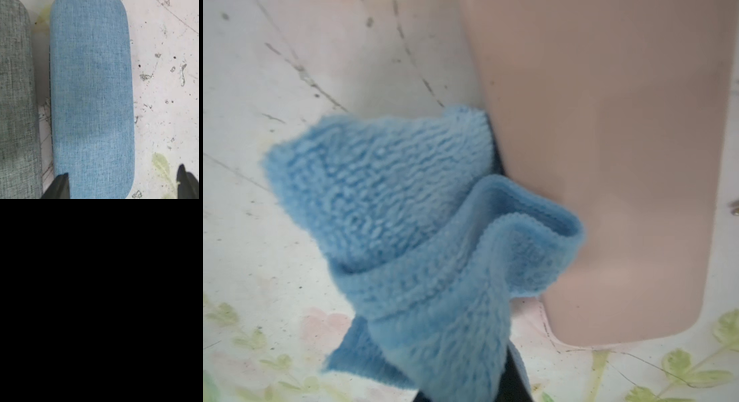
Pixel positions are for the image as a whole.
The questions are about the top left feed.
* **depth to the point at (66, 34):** 0.156 meters
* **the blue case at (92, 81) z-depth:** 0.159 meters
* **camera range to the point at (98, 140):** 0.164 meters
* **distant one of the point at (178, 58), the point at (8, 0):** The point at (178, 58)
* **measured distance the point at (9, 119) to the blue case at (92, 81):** 0.057 meters
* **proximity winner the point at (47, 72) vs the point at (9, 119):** The point at (9, 119)
